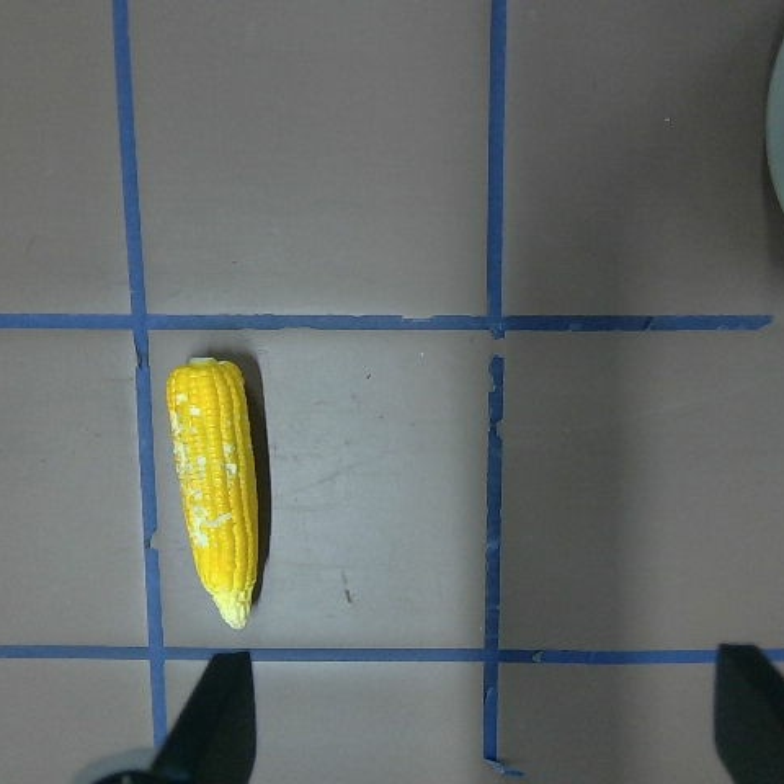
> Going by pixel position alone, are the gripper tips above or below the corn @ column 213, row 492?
Below.
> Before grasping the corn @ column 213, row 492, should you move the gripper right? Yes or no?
No.
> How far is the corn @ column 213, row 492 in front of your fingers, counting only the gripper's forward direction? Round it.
0.31 metres.
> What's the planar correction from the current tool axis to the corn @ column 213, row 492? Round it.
Left 0.15 metres, then down 0.04 metres.
